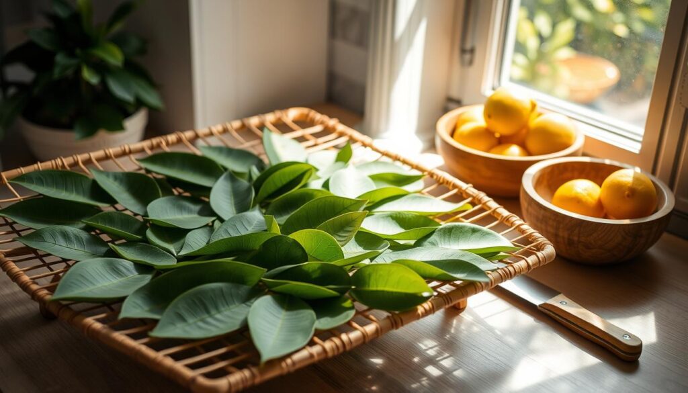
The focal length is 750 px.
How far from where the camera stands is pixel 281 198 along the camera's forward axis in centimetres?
99

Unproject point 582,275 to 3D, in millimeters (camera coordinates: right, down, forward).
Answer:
(326, 107, 1022)

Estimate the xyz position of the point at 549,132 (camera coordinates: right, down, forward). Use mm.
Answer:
(313, -97, 1143)

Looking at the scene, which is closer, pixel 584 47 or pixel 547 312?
pixel 547 312

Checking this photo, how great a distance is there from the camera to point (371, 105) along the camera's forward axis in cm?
137

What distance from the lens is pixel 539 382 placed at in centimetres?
84

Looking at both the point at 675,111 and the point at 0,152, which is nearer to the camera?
the point at 675,111

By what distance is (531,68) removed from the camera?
1353mm

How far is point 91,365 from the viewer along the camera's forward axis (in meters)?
0.84

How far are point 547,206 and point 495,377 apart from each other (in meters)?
0.25

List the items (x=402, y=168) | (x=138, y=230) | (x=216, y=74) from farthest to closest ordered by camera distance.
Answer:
(x=216, y=74), (x=402, y=168), (x=138, y=230)

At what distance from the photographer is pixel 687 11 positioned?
1.01 metres

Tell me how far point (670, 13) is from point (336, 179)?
0.51m

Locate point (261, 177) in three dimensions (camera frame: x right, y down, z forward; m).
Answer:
(-0.12, -0.03, 1.05)

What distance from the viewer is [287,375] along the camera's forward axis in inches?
33.2

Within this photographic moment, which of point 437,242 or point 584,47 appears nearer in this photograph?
point 437,242

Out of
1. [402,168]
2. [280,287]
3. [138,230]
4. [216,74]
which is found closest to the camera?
[280,287]

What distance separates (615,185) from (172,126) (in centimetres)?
83

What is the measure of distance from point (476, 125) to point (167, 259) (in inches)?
22.2

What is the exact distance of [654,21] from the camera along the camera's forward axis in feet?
3.63

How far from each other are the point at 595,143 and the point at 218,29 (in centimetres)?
67

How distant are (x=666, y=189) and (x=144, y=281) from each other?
0.69 meters

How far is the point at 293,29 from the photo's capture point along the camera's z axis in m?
1.46
